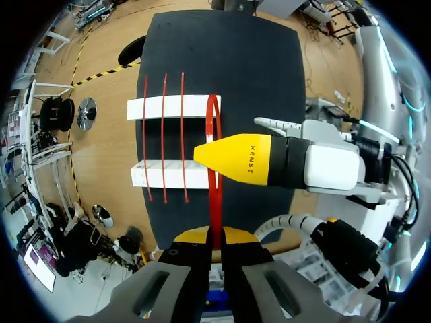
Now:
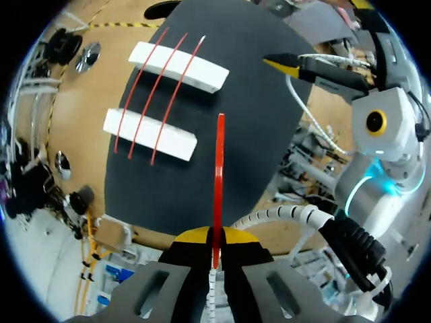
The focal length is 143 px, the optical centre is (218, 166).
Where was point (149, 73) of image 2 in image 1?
[152, 119]
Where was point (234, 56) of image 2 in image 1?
[220, 73]
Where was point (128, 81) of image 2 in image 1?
[136, 132]
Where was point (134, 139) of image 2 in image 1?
[163, 185]
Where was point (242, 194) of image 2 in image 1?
[275, 195]
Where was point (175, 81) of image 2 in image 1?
[177, 119]
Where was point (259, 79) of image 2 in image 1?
[252, 84]
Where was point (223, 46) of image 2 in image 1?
[205, 67]
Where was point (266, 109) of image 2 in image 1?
[270, 110]
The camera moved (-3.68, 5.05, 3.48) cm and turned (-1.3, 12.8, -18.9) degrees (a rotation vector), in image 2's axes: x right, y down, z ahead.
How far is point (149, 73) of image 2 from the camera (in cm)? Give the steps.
In image 1: (152, 119)
Lens distortion: too large to triangulate
Depth: about 35.8 cm
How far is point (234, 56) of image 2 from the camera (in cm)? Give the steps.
In image 1: (220, 73)
Lens distortion: too large to triangulate
Depth: about 40.0 cm
